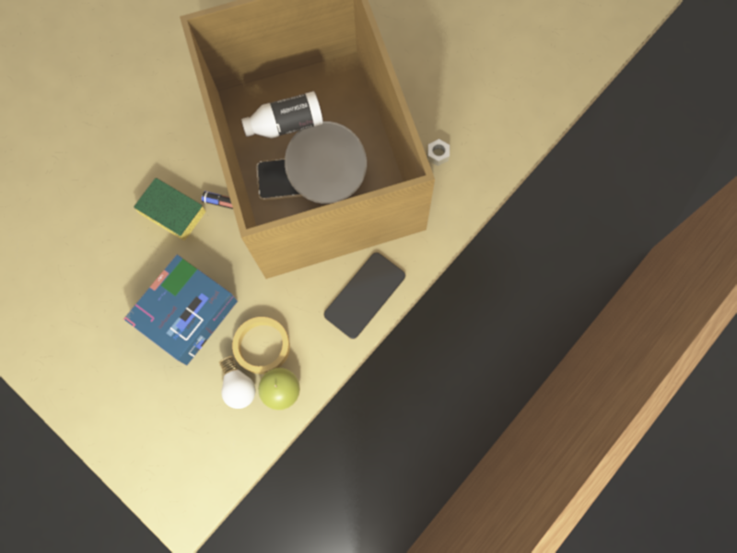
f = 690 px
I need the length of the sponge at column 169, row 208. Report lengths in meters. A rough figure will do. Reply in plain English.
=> Tip to tip, the sponge at column 169, row 208 measures about 0.11 metres.
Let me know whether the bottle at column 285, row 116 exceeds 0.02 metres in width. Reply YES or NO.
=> YES.
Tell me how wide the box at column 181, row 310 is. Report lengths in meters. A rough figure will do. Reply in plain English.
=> The real-world width of the box at column 181, row 310 is close to 0.13 metres.
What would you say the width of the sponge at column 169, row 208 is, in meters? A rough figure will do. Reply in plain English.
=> A grasp on the sponge at column 169, row 208 requires a jaw opening of about 0.07 metres.
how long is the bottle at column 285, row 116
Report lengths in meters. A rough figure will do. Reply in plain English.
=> Tip to tip, the bottle at column 285, row 116 measures about 0.13 metres.
